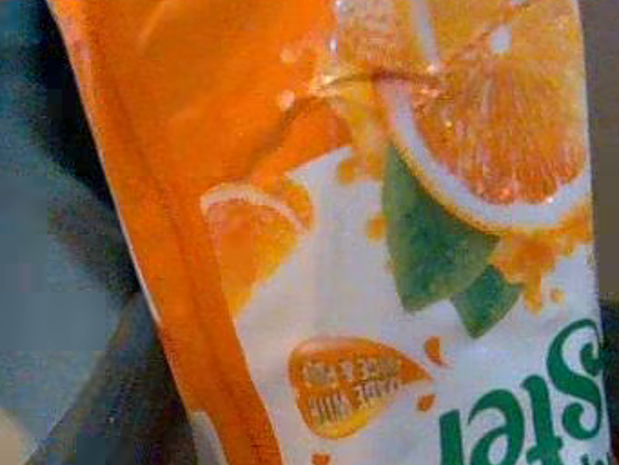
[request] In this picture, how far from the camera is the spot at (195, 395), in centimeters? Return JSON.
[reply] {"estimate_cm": 6.5}
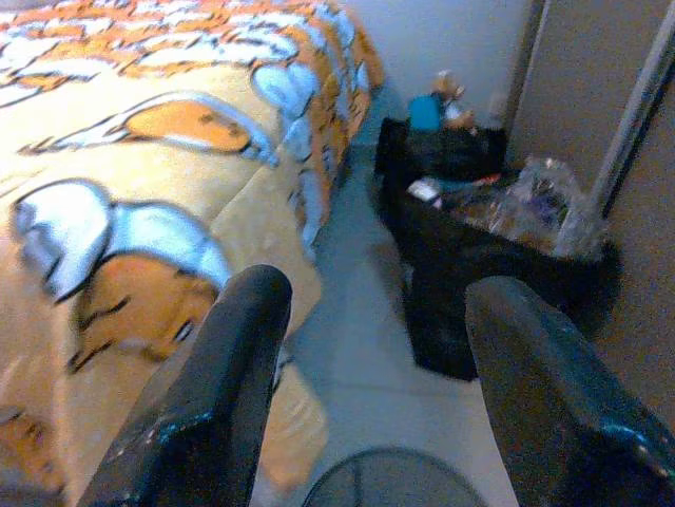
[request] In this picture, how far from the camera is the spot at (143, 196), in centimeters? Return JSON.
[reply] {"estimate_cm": 39.1}
